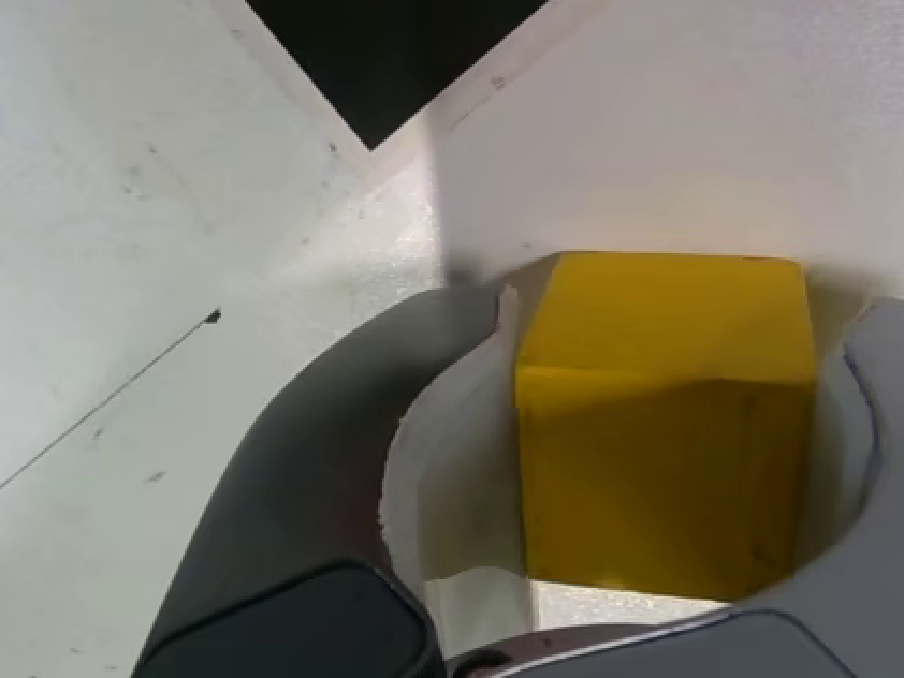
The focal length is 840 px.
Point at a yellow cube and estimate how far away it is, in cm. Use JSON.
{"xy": [664, 367], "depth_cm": 10.5}
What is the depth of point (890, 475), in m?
0.073
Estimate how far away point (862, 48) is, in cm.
11.8
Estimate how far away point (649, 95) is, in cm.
12.8
